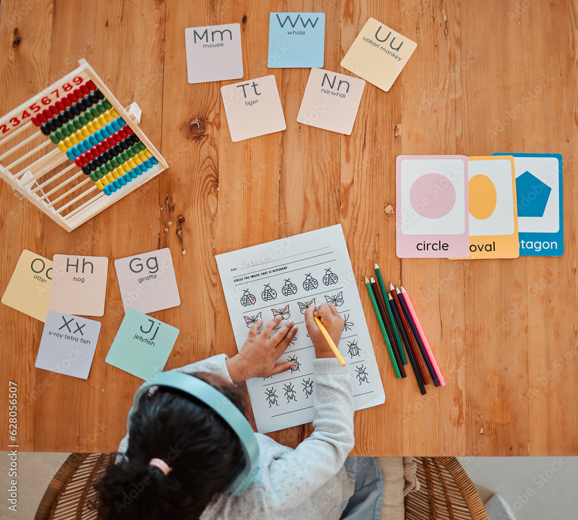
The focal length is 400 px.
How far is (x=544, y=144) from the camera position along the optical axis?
0.91 m

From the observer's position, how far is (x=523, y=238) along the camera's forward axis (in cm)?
89

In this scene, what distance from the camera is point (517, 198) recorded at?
2.93ft

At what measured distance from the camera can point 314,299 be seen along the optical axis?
878 mm

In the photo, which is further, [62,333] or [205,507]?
[62,333]

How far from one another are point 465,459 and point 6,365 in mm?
1454

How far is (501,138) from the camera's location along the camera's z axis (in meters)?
0.91

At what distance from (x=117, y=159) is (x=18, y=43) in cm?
42

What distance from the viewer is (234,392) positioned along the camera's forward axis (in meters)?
0.76

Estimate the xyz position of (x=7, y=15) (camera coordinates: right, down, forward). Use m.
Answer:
(-0.64, -0.56, 0.92)

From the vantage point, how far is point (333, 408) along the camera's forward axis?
0.81 meters

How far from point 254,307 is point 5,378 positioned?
1.86 ft

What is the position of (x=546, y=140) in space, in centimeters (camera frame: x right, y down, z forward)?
(58, -27, 91)

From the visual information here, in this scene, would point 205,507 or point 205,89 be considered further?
point 205,89

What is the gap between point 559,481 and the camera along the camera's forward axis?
144 centimetres

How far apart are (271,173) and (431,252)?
398mm

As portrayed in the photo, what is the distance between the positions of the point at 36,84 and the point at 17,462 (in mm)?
1304

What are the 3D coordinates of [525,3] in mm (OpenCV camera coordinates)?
(541, -589, 922)

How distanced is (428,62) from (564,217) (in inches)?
18.3

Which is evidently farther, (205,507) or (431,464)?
(431,464)

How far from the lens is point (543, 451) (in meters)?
0.86
